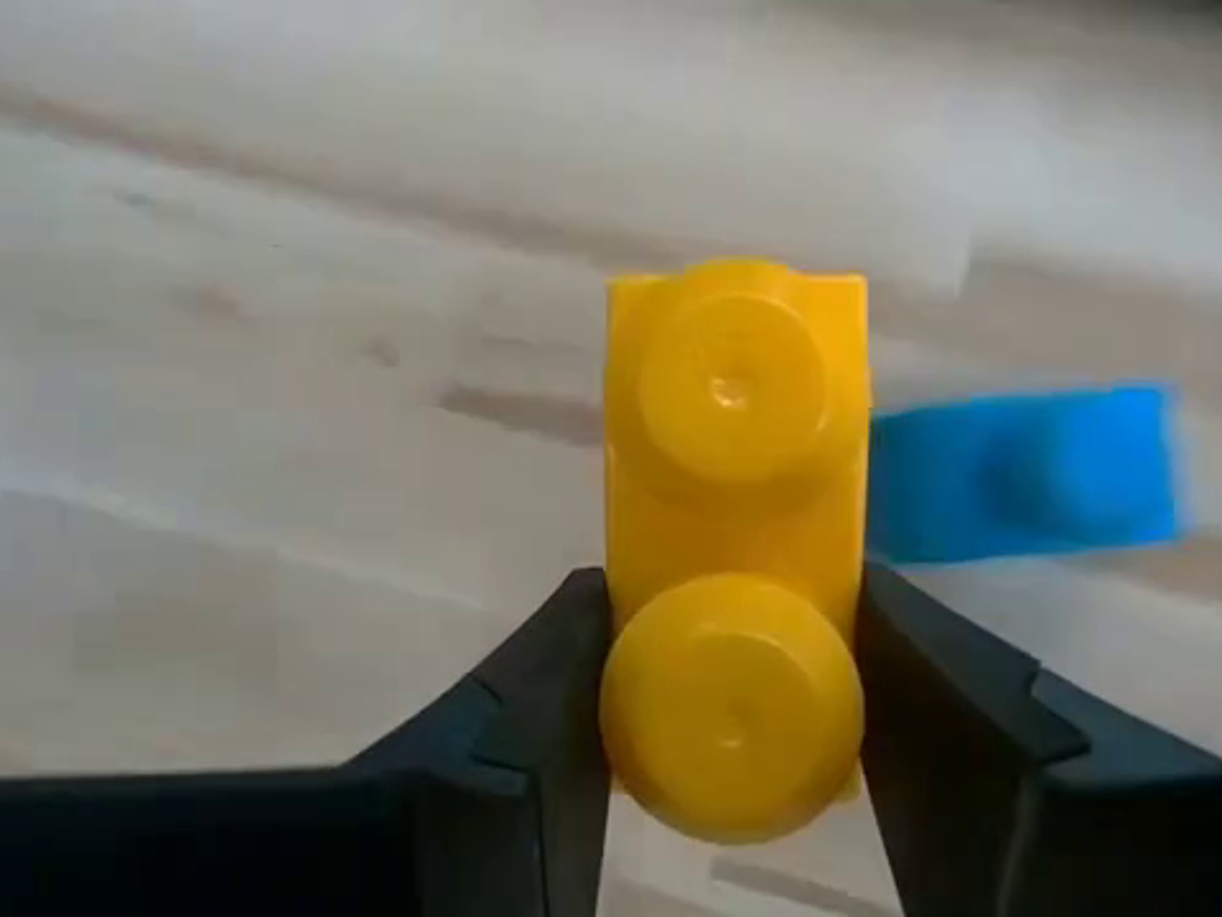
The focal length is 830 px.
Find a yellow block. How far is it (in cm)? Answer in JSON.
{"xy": [737, 370], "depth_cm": 8.3}
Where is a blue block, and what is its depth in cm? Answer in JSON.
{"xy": [1009, 472], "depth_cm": 14.2}
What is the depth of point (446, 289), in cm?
20.1
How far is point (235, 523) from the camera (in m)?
0.197
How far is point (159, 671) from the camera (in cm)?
19.5
